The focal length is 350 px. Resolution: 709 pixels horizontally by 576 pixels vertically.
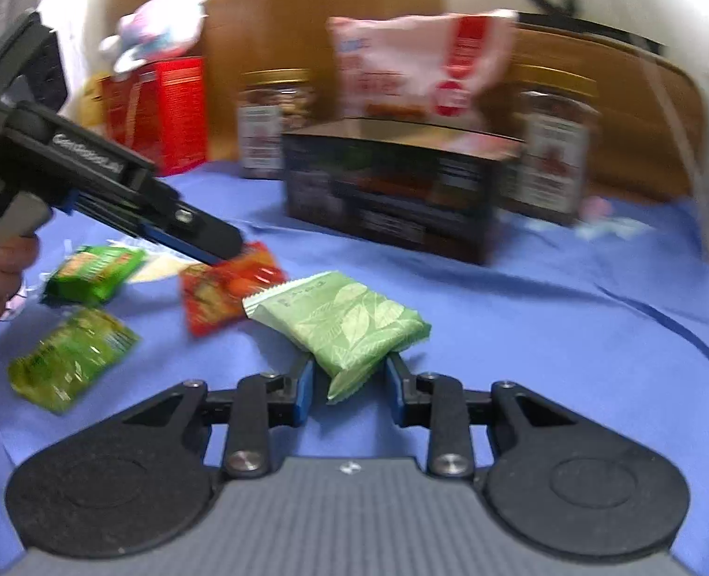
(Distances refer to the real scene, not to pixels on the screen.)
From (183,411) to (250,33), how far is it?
22.86 inches

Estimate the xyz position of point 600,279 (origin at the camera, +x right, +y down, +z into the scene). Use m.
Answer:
(0.190, -0.005, 0.221)

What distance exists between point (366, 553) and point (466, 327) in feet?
0.540

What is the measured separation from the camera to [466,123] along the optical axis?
328 mm

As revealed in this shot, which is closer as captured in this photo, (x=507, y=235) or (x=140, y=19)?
(x=507, y=235)

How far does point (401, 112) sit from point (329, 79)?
6.41 inches

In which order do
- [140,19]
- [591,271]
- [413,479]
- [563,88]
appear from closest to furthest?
[413,479]
[591,271]
[563,88]
[140,19]

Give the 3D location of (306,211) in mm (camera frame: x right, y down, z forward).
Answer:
(-44, -70, 312)

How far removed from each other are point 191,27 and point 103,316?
50.1cm

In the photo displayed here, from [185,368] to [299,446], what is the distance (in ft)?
0.253

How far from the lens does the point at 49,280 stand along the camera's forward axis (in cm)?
19.8

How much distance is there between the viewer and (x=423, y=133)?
27.9 cm

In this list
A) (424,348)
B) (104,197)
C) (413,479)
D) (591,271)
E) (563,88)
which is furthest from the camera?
(563,88)

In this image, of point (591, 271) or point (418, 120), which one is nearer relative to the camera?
point (591, 271)

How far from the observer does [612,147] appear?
0.325m

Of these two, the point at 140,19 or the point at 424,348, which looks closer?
the point at 424,348

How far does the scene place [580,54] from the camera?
11.09 inches

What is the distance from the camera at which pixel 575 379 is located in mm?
152

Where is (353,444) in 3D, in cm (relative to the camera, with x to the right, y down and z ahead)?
(0.0, 6.4, 13.3)

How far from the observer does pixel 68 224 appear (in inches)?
13.02

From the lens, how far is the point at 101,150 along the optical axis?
10.6cm

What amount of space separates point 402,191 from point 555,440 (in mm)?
213

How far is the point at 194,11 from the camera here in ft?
1.285
